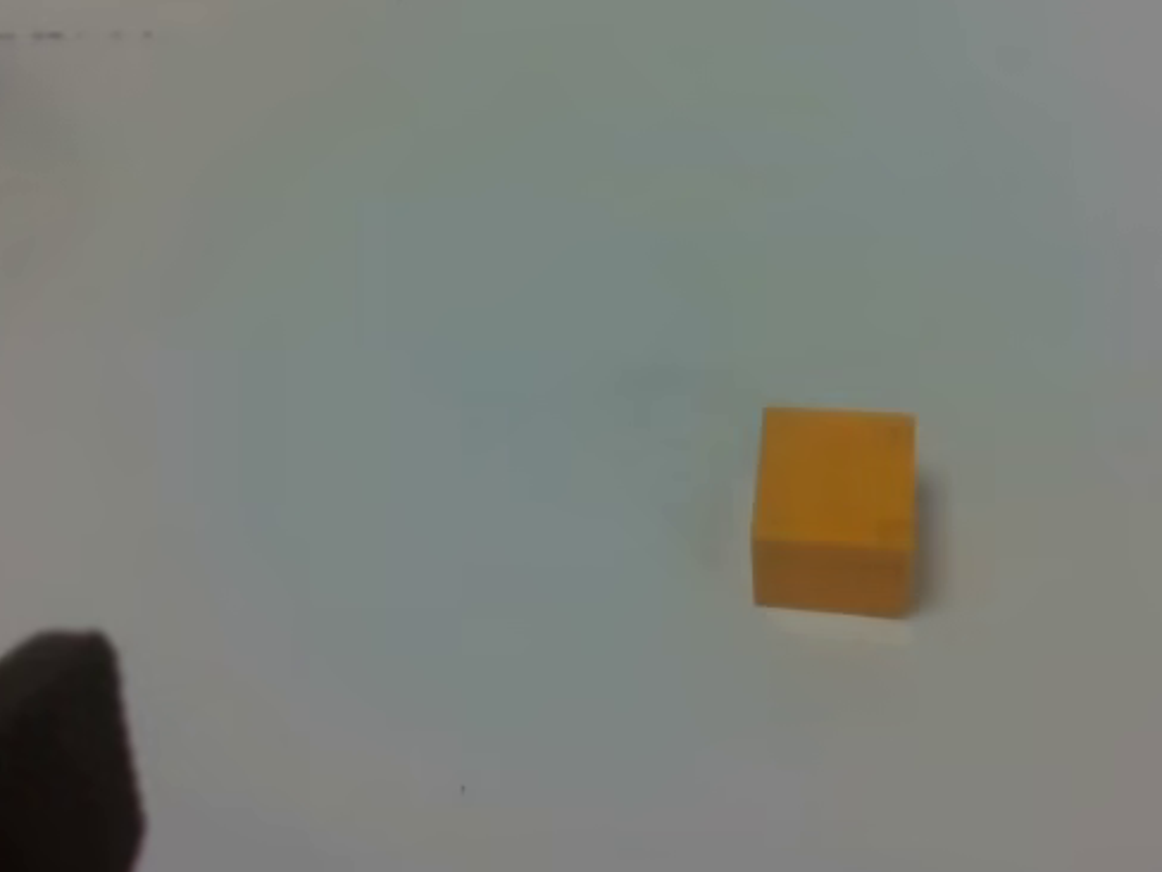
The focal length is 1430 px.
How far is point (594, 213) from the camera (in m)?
0.480
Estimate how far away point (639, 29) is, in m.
0.534
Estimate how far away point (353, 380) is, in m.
0.447
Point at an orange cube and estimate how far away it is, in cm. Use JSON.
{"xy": [834, 508], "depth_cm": 36.3}
